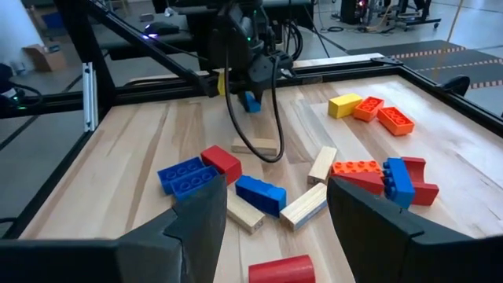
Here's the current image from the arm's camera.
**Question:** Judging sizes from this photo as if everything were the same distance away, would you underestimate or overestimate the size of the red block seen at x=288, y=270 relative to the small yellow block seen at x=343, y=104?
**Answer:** overestimate

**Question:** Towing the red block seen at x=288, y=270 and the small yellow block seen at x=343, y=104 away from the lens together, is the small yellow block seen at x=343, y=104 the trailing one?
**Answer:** no

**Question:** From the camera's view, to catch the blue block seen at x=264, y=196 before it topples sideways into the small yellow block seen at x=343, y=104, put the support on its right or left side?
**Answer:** right

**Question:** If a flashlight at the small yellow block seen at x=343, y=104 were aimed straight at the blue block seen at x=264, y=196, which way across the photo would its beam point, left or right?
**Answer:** left

